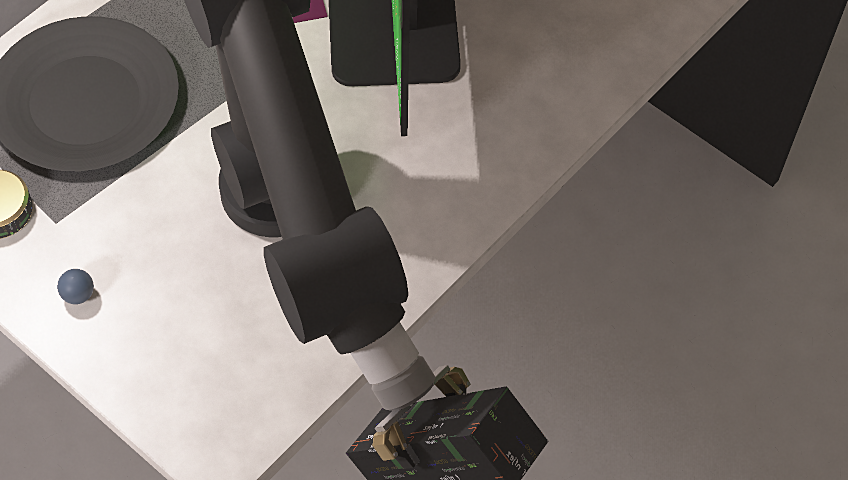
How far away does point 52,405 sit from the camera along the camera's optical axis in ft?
9.345

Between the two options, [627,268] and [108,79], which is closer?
[108,79]

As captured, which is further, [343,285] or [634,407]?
[634,407]

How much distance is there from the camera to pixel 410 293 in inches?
75.98

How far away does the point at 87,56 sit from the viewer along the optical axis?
2098 millimetres

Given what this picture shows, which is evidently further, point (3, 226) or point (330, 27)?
point (330, 27)

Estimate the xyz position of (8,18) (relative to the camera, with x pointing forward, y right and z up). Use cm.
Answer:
(265.8, -69.2, 36.9)

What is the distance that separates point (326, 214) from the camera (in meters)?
1.583

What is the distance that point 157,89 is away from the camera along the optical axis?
206.3 centimetres

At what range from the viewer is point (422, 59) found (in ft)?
6.885

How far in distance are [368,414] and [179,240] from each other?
96.3 cm

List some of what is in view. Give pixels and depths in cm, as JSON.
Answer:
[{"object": "box", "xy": [458, 439], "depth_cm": 155.4}]

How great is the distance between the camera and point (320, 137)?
161.8 cm

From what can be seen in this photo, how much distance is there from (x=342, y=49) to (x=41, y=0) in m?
0.817

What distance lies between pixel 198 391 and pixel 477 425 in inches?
17.43

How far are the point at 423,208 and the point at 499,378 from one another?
3.136 ft

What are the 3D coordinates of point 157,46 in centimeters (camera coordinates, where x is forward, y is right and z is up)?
(208.8, -34.9, 25.3)

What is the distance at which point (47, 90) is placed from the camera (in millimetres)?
2069
